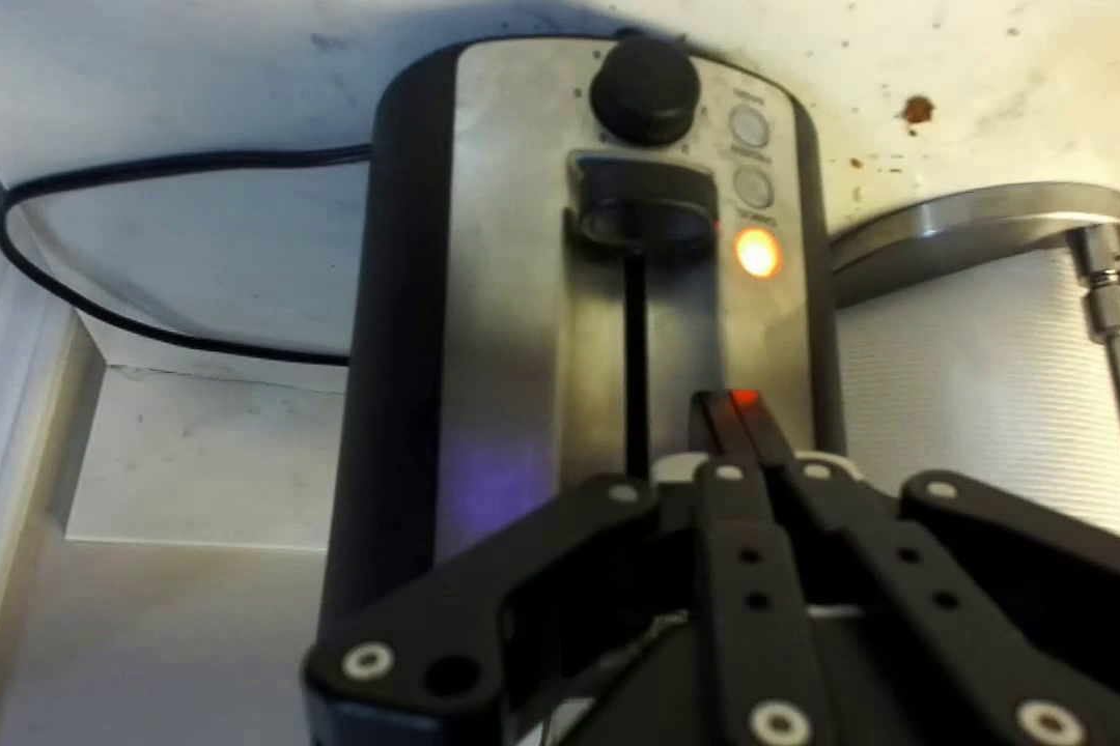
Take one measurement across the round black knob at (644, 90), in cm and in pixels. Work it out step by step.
True span ≈ 2.9 cm
Opposite edges: (593, 77), (697, 105)
Span in the image = √((697 - 593)² + (105 - 77)²) = 108 px
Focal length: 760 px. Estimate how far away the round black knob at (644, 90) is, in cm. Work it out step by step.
Depth = focal length × true span / span in the image = 760 × 2.9 / 108 = 20.4 cm
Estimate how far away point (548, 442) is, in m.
0.178
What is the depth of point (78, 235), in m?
0.342
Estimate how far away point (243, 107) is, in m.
0.265
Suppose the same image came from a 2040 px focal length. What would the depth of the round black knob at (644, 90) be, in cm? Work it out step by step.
Depth = focal length × true span / span in the image = 2040 × 2.9 / 108 = 54.8 cm
